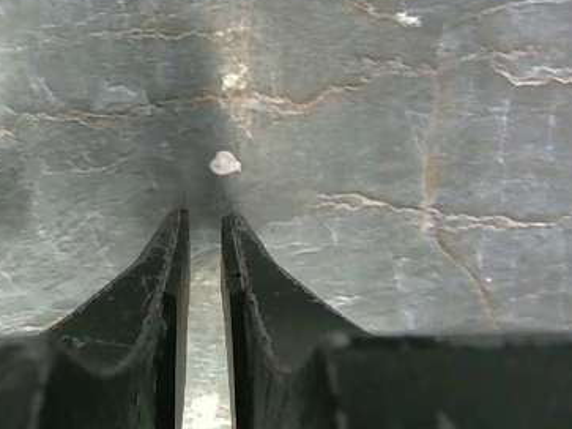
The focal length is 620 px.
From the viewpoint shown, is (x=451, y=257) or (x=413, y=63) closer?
(x=413, y=63)

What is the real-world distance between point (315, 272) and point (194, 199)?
0.039 m

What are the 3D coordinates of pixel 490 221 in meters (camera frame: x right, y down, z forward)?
(0.055, 0.002, 0.174)

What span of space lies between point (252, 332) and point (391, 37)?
0.296ft

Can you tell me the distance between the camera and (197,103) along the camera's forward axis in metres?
0.142

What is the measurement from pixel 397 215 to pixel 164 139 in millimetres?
64

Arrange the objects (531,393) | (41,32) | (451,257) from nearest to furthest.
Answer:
(531,393) → (41,32) → (451,257)

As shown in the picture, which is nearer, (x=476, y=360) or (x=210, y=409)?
(x=476, y=360)

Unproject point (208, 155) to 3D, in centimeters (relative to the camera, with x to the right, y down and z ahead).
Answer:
(-1.9, -1.4, 14.8)

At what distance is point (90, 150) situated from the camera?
0.461ft

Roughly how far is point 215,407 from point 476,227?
8.7 cm

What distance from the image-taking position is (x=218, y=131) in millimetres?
146

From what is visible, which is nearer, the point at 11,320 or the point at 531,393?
the point at 531,393

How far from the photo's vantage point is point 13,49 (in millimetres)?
128

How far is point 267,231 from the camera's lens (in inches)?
6.28

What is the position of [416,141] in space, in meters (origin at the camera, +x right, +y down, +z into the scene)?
(0.033, -0.019, 0.160)

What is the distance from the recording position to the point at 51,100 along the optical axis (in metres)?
0.134

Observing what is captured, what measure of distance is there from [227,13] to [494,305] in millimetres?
112

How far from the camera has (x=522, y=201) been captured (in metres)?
0.174

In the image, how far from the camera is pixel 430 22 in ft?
0.488

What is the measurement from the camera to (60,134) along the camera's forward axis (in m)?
0.137

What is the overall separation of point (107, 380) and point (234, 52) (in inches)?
4.27

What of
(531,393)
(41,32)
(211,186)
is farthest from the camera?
(211,186)
